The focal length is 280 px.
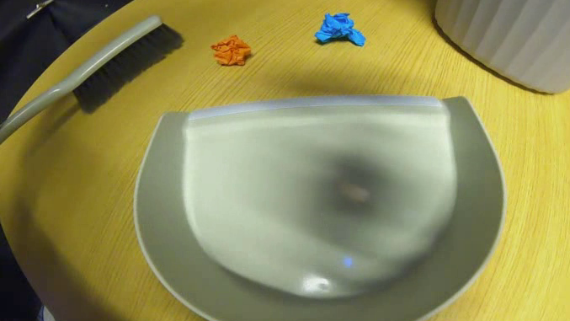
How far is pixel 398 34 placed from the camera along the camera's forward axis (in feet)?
0.75

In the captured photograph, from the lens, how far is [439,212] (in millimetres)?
138

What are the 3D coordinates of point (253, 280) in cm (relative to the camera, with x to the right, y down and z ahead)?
(-2.0, 7.8, 14.2)

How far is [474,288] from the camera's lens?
0.12m

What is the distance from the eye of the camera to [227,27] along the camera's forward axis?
0.919 feet

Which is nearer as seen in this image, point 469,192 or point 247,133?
point 469,192

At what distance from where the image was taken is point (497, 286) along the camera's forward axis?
0.11 m

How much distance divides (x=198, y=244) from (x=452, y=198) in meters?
0.16

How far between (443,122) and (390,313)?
0.14 metres

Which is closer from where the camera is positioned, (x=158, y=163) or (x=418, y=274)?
(x=418, y=274)

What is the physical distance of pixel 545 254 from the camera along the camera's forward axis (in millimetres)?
109

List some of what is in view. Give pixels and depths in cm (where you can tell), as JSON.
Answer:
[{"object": "grey dustpan", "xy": [323, 198], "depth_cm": 15.7}, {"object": "broom", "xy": [87, 76]}, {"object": "crumpled orange scrap", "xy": [230, 49], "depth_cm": 23.3}, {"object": "bin", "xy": [530, 6]}, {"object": "crumpled blue scrap", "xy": [339, 29], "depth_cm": 22.0}]

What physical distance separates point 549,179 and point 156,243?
0.28m

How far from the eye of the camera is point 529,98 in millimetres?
169

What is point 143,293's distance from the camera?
0.514ft

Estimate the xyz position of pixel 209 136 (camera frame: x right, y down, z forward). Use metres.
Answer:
(-0.053, -0.020, 0.184)

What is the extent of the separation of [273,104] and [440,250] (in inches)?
5.72
